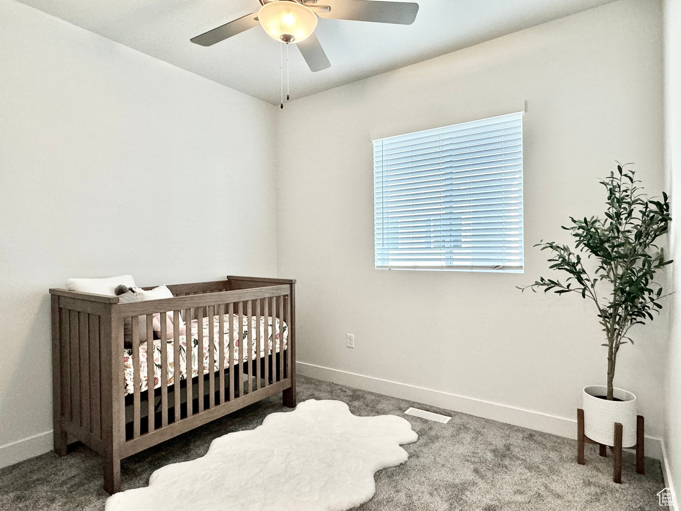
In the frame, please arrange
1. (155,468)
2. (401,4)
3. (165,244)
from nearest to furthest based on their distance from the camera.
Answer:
(401,4) → (155,468) → (165,244)

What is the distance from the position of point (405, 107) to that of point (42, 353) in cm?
277

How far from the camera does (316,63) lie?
2264 mm

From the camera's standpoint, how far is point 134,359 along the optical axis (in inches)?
74.6

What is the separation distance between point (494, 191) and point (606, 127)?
67cm

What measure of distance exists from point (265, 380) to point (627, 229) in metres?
2.30

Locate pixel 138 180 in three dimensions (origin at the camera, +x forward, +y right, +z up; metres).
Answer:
(2.68, -1.34, 0.50)

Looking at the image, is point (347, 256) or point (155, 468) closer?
point (155, 468)

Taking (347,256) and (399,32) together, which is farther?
(347,256)

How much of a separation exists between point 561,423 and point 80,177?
3.17m

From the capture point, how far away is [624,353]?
7.11 feet

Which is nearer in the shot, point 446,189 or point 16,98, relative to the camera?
point 16,98

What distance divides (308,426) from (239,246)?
162cm

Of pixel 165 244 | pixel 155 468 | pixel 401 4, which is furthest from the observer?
pixel 165 244

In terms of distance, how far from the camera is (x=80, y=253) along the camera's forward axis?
2.37 meters

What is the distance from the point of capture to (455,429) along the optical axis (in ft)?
8.04

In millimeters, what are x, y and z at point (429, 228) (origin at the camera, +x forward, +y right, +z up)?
(2869, 633, 190)

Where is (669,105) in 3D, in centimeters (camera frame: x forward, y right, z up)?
(183, 149, 68)

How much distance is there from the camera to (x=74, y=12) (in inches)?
88.3

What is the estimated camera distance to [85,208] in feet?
7.89

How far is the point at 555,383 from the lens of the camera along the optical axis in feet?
7.82

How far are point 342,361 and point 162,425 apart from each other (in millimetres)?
1582

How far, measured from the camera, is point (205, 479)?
1.88 metres
